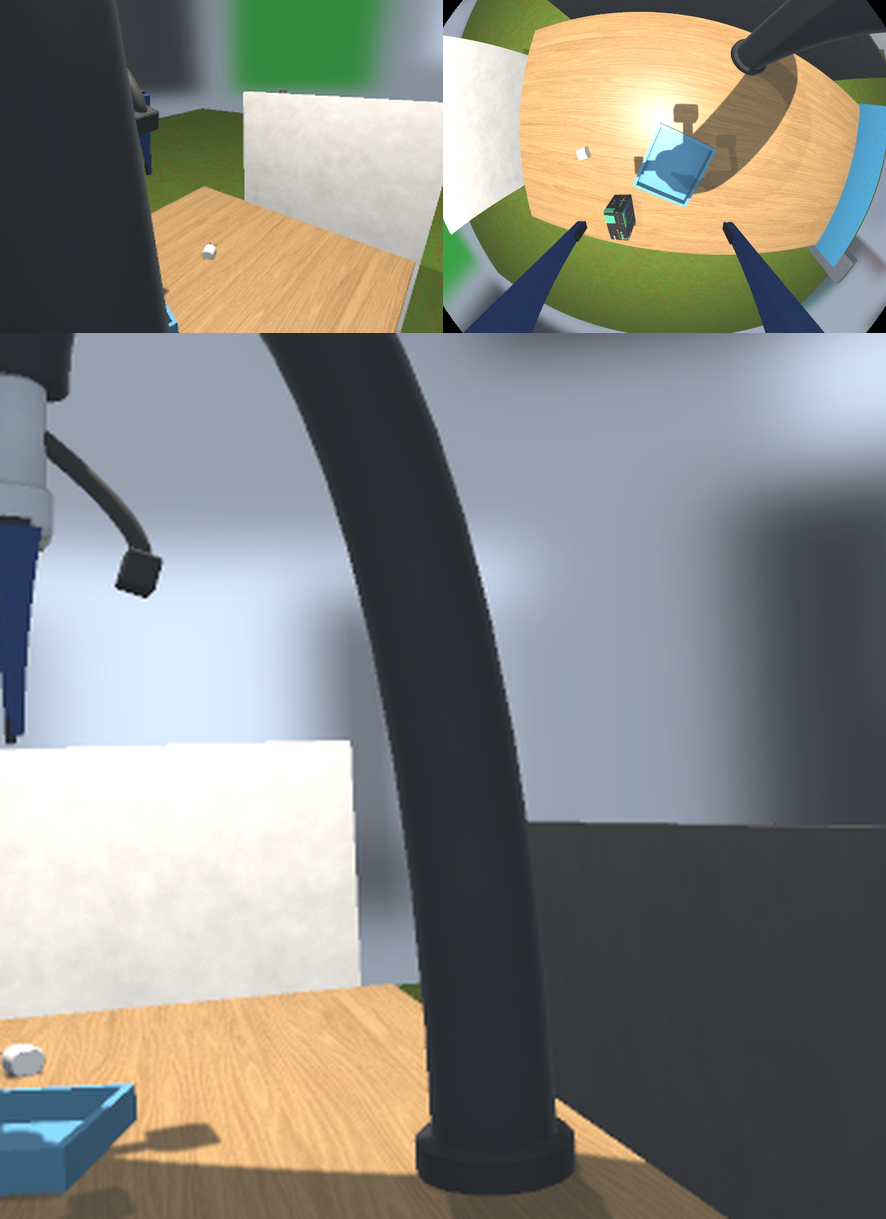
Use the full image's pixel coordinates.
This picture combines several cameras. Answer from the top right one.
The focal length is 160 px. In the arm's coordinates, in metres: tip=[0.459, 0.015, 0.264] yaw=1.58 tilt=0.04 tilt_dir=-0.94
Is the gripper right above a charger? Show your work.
Charger: pixel (582, 153)
Spot straight below the gripper: (664, 153)
Error right in the image: about -0.190 m
Error up in the image: about 0.010 m
Image right, in the arm's axes = (cos(yaw), sin(yaw)) = (cos(1.58), sin(1.58)) = (-0.009, 1.000)
Image up, in the arm's axes = (-sin(yaw), cos(yaw)) = (-1.000, -0.009)
Move = error right * image right + error up * image up = -0.190 * (-0.009, 1.000) + 0.010 * (-1.000, -0.009) = (-0.008, -0.190) m
New position = tip + move = (0.459, 0.015) + (-0.008, -0.190) = (0.451, -0.175) m
Distance to move = sqrt((-0.008)^2 + (-0.190)^2) = 0.190 m
Lined up (within 0.02 m)? 0.190 >= 0.02, so no
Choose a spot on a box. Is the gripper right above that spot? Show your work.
Box: pixel (620, 217)
Spot straight below the gripper: (664, 153)
Error right in the image: about -0.090 m
Error up in the image: about -0.114 m
Image right, in the arm's axes = (cos(yaw), sin(yaw)) = (cos(1.58), sin(1.58)) = (-0.009, 1.000)
Image up, in the arm's axes = (-sin(yaw), cos(yaw)) = (-1.000, -0.009)
Move = error right * image right + error up * image up = -0.090 * (-0.009, 1.000) + (-0.114) * (-1.000, -0.009) = (0.115, -0.089) m
New position = tip + move = (0.459, 0.015) + (0.115, -0.089) = (0.574, -0.074) m
Distance to move = sqrt(0.115^2 + (-0.089)^2) = 0.145 m
Lined up (within 0.02 m)? 0.145 >= 0.02, so no
